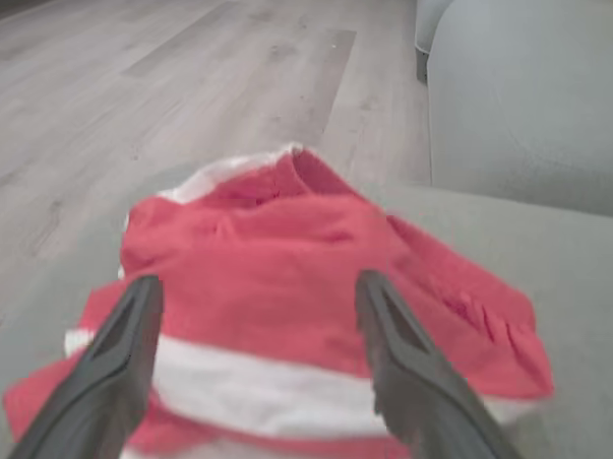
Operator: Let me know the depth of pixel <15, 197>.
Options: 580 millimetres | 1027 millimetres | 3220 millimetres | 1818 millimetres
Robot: 1027 millimetres
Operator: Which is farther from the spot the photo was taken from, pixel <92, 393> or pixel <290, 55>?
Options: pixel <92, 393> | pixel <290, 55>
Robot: pixel <290, 55>
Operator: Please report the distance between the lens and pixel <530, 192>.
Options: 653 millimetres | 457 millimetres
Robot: 653 millimetres
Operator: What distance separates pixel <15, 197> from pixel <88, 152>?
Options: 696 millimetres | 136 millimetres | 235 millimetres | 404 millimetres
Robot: 235 millimetres
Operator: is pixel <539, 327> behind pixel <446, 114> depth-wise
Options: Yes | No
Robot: No
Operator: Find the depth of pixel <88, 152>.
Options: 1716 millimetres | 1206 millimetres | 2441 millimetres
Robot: 1206 millimetres
